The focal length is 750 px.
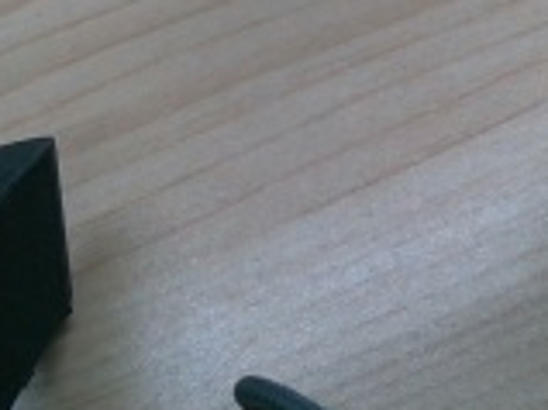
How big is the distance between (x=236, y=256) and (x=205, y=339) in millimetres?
12

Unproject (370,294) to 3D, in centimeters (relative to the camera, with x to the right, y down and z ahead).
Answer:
(1.3, 1.2, 10.4)

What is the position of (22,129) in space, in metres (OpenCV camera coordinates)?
(-0.039, -0.012, 0.117)

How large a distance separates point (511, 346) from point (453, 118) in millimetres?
34

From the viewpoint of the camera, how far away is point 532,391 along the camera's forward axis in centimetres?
9.8

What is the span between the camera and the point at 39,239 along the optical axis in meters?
0.082

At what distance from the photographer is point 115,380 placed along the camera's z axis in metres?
0.103

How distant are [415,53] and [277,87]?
0.023m

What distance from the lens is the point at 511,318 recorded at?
101 millimetres

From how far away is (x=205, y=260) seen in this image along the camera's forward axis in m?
0.108

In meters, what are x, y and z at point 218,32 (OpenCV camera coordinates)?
(-0.009, -0.028, 0.121)

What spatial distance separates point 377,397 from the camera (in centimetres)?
9.9

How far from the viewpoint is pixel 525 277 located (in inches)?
4.06

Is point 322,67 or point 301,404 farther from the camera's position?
point 322,67

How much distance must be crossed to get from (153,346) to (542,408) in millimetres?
52

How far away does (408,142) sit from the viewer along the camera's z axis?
112 millimetres

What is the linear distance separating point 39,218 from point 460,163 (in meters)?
0.060

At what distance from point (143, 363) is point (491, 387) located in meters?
0.046

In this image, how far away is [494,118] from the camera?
112mm
